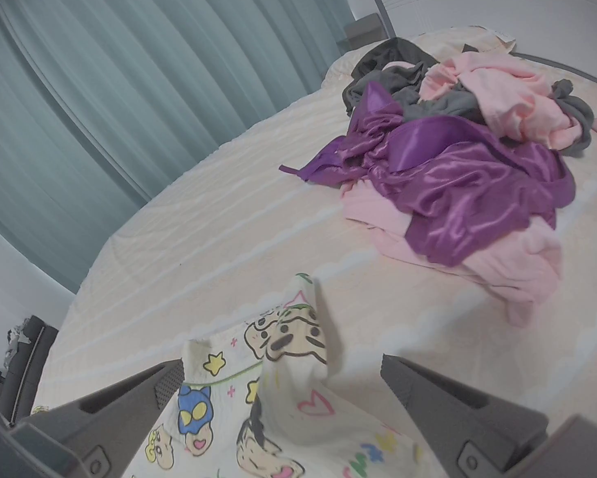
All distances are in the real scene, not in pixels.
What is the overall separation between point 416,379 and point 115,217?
177.8 cm

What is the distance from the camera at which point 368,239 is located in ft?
0.61

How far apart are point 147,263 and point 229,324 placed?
0.34m

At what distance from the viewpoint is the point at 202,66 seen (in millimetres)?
895

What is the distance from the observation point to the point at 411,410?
0.205ft

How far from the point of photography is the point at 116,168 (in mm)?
1033

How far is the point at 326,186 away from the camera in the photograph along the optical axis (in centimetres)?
27.6

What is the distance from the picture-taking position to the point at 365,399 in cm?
10.3

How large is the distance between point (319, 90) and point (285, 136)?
1.641 feet

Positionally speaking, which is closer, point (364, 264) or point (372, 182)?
point (364, 264)

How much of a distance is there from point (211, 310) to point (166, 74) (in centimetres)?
132.6

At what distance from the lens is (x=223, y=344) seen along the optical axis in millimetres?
170

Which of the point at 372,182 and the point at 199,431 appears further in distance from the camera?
the point at 372,182

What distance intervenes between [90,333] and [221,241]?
0.42m

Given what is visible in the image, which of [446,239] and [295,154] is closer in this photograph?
[446,239]

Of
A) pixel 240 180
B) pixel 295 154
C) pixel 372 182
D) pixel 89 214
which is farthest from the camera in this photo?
pixel 89 214

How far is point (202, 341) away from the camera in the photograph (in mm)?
181

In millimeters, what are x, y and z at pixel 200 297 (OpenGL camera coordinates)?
(-116, -69, -230)

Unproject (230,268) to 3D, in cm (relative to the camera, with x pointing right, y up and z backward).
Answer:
(-8.1, -3.4, -24.4)

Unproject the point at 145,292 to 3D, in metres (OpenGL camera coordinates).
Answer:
(-0.268, -0.092, -0.306)

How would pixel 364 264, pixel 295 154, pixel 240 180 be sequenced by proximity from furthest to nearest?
pixel 240 180 > pixel 295 154 > pixel 364 264

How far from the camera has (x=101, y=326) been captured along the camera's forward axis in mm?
309

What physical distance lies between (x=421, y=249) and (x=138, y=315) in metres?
0.38
